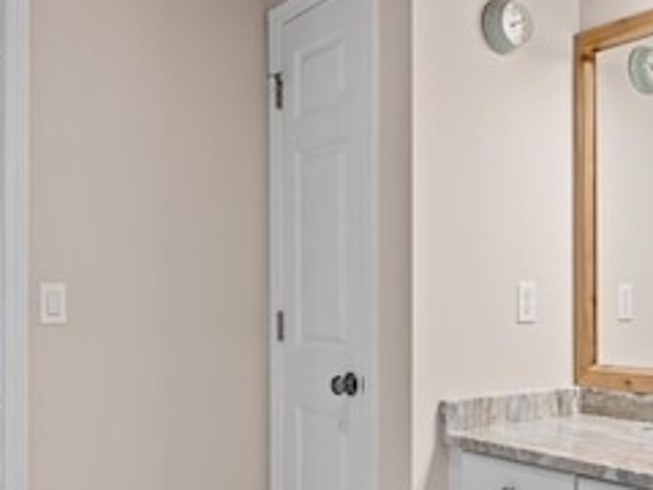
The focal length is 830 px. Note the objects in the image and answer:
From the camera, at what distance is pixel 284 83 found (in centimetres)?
280

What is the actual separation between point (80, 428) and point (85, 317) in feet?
1.07

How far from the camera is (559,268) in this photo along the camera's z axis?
2459mm

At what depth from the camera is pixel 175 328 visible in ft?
8.76

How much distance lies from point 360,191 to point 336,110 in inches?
11.4

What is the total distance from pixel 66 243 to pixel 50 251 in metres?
0.05

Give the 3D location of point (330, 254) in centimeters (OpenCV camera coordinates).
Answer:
(2, 3, 254)

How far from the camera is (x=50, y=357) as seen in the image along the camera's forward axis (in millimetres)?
2443

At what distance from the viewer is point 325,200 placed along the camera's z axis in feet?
8.45

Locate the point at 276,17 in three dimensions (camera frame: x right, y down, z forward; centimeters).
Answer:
(-16, -74, 284)

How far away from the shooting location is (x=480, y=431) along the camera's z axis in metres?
2.19

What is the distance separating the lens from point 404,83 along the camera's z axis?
224cm

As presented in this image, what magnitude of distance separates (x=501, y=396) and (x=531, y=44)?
1.03 metres

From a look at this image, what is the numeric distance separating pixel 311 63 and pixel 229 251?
2.16 feet

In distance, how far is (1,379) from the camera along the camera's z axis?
236cm

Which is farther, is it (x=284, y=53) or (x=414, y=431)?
(x=284, y=53)

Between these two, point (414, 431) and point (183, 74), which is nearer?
point (414, 431)

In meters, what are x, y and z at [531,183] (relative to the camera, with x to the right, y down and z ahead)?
(0.61, -0.18, 2.42)

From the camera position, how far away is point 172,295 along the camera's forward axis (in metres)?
2.67

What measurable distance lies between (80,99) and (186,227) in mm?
488
